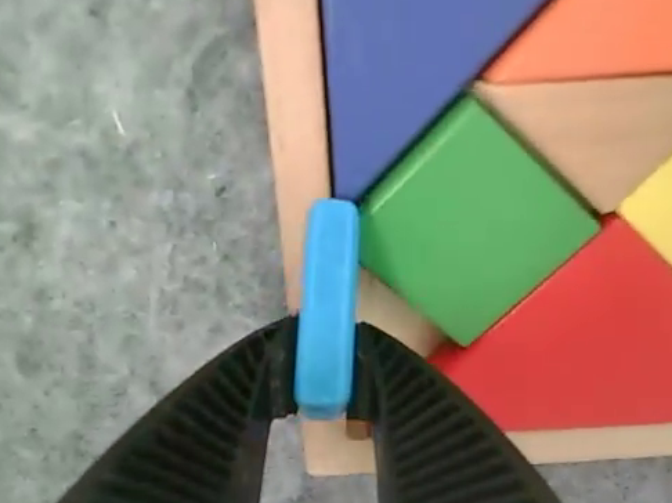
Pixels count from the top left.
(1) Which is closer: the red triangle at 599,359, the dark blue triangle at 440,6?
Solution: The dark blue triangle
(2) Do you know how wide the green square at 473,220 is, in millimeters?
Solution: 37 mm
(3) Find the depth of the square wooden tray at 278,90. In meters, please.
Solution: 0.109 m
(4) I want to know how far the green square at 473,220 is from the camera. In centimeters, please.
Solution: 11.9 cm
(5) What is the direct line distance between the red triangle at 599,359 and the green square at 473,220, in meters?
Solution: 0.043 m
